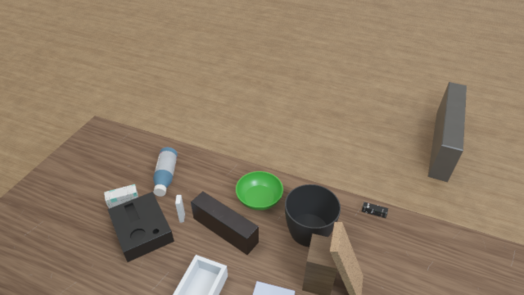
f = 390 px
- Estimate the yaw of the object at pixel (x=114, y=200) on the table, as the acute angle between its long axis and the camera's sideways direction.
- Approximately 21 degrees
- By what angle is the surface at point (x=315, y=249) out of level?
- Approximately 0 degrees
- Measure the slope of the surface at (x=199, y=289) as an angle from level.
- Approximately 0 degrees
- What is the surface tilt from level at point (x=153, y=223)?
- Approximately 0 degrees
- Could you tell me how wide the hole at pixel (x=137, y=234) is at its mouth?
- Approximately 33 millimeters
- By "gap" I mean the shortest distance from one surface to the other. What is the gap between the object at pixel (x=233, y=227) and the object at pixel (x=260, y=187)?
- Approximately 50 millimeters
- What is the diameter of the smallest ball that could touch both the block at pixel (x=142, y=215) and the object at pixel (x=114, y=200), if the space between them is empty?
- Approximately 18 millimeters
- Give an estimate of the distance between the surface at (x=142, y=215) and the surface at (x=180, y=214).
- Approximately 86 millimeters
